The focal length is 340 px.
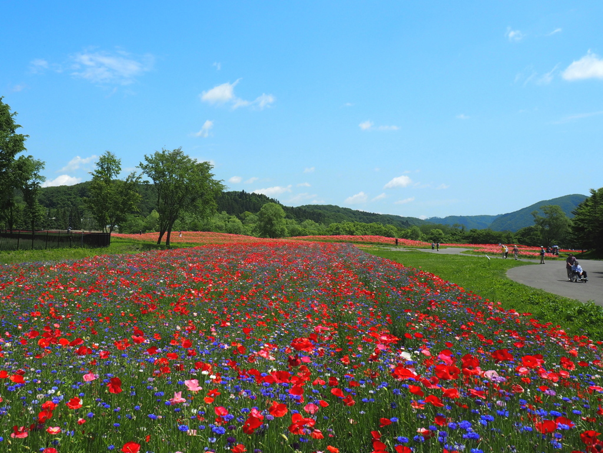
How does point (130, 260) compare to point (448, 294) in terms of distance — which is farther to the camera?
point (130, 260)

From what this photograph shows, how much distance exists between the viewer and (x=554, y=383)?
347 cm

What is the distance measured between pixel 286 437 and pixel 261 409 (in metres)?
0.60

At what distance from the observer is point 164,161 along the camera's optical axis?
40594mm

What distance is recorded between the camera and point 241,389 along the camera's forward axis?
3.26 meters

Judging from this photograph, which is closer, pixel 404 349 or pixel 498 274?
pixel 404 349

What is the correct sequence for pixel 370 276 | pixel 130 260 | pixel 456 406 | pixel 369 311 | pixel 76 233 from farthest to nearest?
pixel 76 233
pixel 130 260
pixel 370 276
pixel 369 311
pixel 456 406

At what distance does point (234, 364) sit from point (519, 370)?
2839 millimetres

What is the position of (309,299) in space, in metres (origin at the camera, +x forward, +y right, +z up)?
(9.05, 0.21, -1.97)

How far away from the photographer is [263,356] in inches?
151

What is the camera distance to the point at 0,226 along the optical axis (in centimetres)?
6078

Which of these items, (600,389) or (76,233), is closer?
(600,389)

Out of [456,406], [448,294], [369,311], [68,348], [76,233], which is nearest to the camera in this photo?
[456,406]

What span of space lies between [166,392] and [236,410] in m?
0.81

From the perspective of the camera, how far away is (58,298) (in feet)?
27.6

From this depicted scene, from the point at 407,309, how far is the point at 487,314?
224 centimetres

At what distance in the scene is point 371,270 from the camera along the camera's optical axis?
16.7 m

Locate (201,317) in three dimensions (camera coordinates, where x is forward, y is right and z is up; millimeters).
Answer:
(7137, -2112, -1912)

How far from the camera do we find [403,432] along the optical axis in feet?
8.23

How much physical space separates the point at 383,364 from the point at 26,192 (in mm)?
65814

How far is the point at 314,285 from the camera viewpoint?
1152cm

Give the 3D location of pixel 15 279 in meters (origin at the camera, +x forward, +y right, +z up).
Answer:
(11.18, -9.47, -1.75)

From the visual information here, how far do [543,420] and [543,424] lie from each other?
37cm
